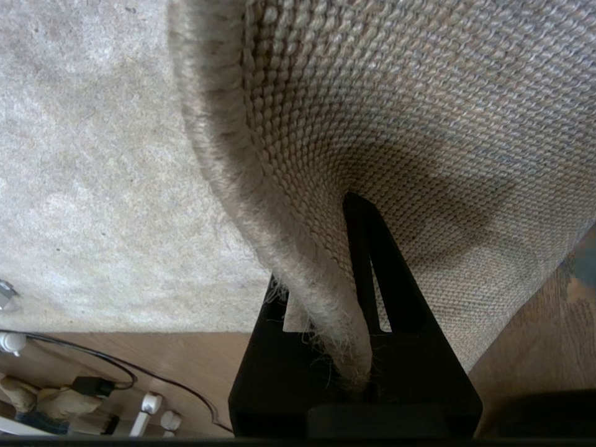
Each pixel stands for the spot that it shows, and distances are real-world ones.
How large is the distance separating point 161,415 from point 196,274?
83.0 centimetres

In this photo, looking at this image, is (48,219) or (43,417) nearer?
(48,219)

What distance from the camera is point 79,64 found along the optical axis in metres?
0.27

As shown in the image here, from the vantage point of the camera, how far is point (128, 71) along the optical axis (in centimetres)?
26.4

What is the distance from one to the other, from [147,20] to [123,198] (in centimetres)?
18.8

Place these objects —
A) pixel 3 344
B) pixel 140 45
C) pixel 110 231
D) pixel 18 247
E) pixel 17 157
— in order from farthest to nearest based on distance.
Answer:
pixel 3 344, pixel 18 247, pixel 110 231, pixel 17 157, pixel 140 45

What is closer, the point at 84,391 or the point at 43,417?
the point at 84,391

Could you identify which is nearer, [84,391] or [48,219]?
[48,219]

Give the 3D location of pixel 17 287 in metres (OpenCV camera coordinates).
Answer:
(-0.444, 0.101, 0.627)

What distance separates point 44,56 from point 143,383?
86.1cm

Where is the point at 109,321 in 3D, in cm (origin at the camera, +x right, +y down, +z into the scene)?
(-30.7, 15.8, 64.7)

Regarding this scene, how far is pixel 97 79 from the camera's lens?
0.901 feet

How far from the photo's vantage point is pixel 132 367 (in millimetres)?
870

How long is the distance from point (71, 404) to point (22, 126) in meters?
1.12

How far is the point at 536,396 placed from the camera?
0.51 m

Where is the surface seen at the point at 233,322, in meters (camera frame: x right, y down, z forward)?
(-0.088, 0.133, 0.539)

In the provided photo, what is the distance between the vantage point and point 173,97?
274 mm

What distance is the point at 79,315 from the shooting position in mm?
661

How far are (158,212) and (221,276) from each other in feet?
0.35

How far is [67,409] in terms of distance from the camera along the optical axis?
117.0 cm

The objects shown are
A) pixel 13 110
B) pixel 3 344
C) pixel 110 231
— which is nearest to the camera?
pixel 13 110

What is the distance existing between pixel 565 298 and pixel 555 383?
0.614ft

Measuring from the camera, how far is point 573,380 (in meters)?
0.46
